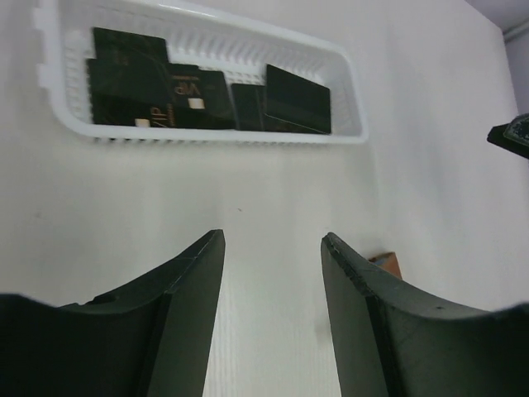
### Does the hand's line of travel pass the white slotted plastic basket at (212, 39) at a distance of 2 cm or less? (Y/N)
N

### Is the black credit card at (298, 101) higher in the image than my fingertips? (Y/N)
Y

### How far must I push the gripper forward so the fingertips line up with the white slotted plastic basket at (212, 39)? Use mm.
196 mm

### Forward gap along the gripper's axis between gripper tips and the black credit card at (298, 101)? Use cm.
20.2 cm

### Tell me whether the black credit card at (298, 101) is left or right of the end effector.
right

